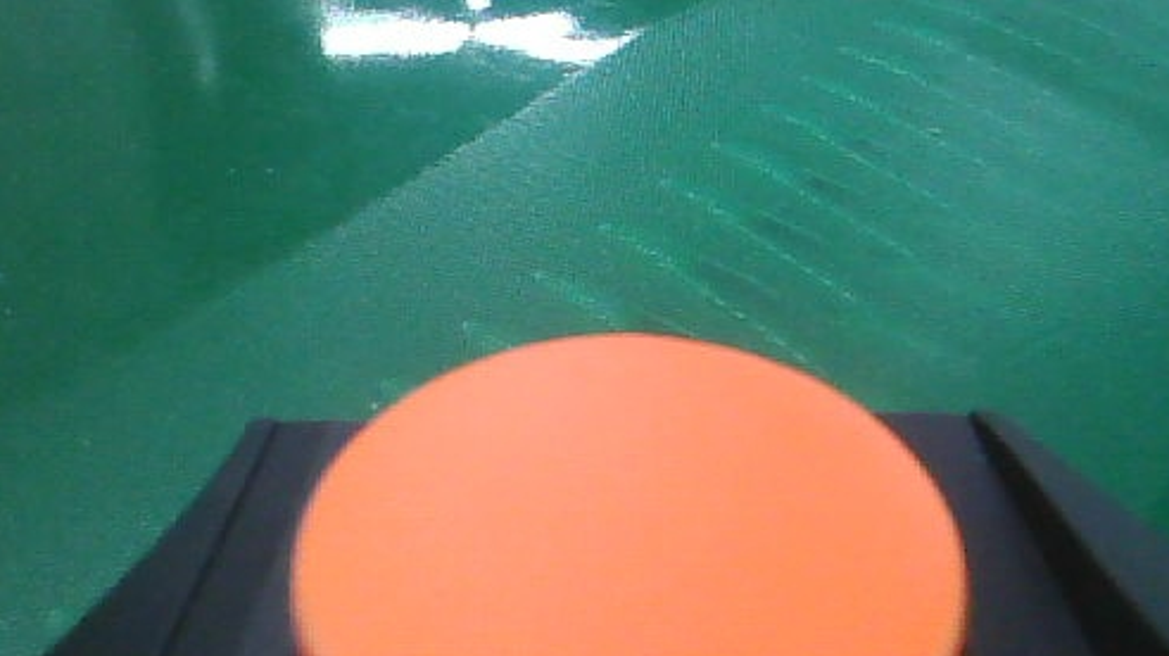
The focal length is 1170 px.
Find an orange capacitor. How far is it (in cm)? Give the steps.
Position in the image: (621, 564)
Edges: (295, 565), (963, 565)
Apparent span = 963 − 295 = 668 px
True span ≈ 4.5 cm
Distance = focal length × true span ÷ apparent span = 1170 × 4.5 ÷ 668 = 7.9 cm
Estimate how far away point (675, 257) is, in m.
0.306
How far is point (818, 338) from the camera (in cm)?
28.8
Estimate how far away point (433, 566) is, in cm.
7.9
